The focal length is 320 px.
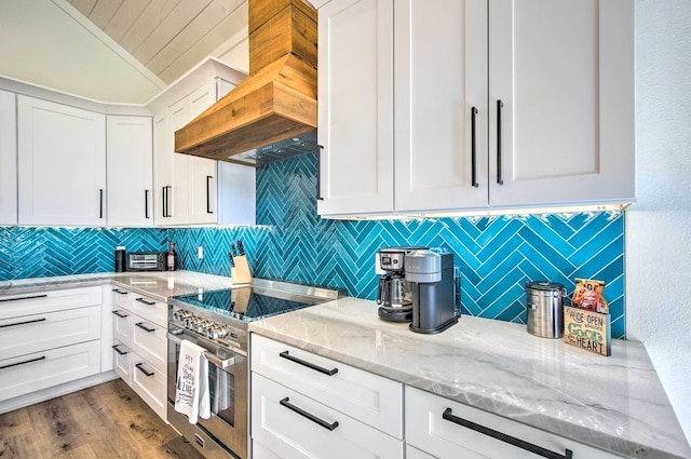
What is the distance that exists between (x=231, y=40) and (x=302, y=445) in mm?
2890

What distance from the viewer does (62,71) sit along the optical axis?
2922 millimetres

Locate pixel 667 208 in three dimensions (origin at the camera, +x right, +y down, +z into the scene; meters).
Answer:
(1.05, -0.07, 1.03)

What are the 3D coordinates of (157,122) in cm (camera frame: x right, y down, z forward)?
(-169, -96, 282)

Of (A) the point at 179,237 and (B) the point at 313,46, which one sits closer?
(B) the point at 313,46

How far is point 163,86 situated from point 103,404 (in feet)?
9.85

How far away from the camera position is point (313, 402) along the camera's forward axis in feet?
3.67

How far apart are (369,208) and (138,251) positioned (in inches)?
118

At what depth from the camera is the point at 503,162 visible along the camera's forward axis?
102 cm

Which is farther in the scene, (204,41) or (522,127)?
(204,41)

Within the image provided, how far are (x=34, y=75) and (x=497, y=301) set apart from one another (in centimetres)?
406

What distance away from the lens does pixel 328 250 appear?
1972mm

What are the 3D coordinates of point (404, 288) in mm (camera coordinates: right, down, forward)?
(256, 258, 1373)

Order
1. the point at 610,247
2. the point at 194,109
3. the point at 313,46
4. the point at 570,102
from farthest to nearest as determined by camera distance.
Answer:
the point at 194,109 → the point at 313,46 → the point at 610,247 → the point at 570,102

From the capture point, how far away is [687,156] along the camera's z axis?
3.28 ft

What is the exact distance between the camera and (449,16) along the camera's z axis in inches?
45.0

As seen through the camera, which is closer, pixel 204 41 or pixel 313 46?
pixel 313 46

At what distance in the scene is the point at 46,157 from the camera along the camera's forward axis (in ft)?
8.50

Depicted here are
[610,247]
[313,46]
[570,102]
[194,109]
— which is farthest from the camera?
[194,109]

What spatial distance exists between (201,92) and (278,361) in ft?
6.39

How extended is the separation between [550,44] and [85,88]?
3856 millimetres

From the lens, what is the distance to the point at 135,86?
10.7ft

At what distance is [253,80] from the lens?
1.63m
